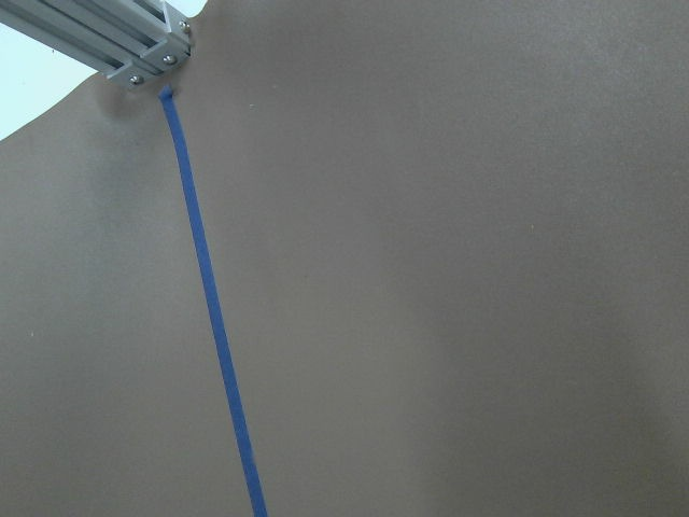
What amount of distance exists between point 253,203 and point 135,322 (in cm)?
13.4

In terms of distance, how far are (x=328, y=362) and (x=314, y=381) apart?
0.052 feet

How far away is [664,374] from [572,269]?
65 mm

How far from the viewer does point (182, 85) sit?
0.37 metres

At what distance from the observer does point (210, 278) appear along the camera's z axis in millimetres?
351

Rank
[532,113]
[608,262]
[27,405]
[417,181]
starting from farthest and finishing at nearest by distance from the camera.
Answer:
1. [27,405]
2. [417,181]
3. [532,113]
4. [608,262]

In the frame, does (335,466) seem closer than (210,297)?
Yes

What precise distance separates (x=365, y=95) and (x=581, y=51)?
124 millimetres

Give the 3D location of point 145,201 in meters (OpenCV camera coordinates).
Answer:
(-0.153, -0.042, 0.381)

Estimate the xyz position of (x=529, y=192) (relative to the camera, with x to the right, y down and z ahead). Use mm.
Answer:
(101, -35, 271)

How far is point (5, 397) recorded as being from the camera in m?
0.43

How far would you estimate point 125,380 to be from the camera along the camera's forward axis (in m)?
0.38

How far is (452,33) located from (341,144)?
0.304 ft

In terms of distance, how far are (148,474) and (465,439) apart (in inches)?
9.18

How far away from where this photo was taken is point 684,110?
0.24 m

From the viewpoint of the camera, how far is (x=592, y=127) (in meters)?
0.26

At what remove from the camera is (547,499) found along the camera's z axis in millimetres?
256

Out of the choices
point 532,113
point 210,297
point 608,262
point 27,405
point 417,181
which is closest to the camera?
point 608,262

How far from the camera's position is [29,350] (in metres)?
0.42

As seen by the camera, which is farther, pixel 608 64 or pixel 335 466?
pixel 335 466

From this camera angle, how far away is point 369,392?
0.978 ft

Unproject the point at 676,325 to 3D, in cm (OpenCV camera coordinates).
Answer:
(16.1, 3.3, 23.9)

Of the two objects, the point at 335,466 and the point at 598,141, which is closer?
the point at 598,141
